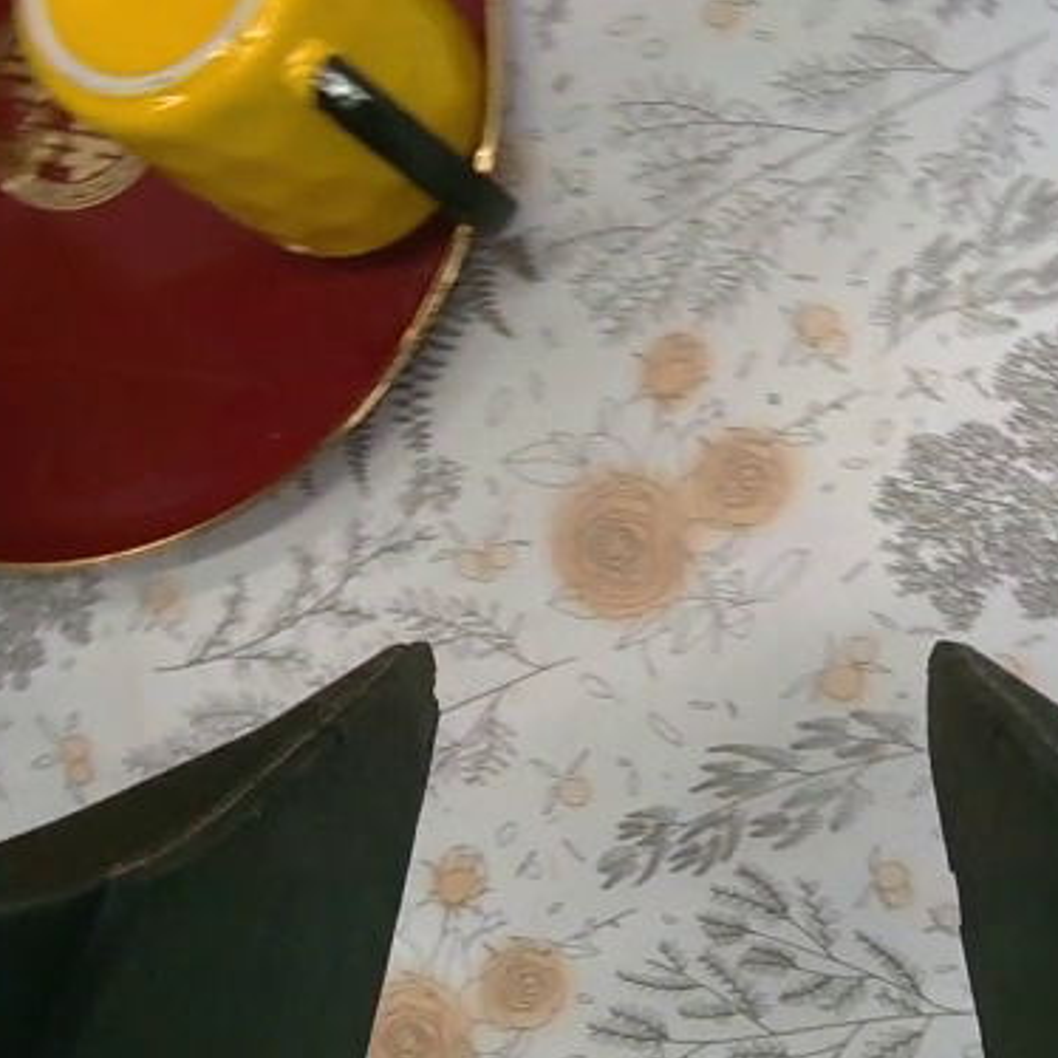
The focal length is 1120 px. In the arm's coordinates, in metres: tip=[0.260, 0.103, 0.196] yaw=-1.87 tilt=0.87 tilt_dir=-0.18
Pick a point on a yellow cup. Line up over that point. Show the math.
Yellow cup: pixel (219, 9)
Spot straight below the gripper: (778, 585)
Offset right in the picture ≈ -0.117 m
Offset up in the picture ≈ 0.135 m
Picture right, in the arm's axes = (cos(yaw), sin(yaw)) = (cos(-1.87), sin(-1.87)) = (-0.295, -0.956)
Picture up, in the arm's axes = (-sin(yaw), cos(yaw)) = (0.956, -0.295)
Move = offset right · picture right + offset up · picture up = -0.117 · (-0.295, -0.956) + 0.135 · (0.956, -0.295) = (0.164, 0.072) m
New position = tip + move = (0.260, 0.103) + (0.164, 0.072) = (0.424, 0.175) m
Distance to move = √(0.164² + 0.072²) = 0.179 m
Already lined up (within 0.02 m)? 0.179 ≥ 0.02, so no
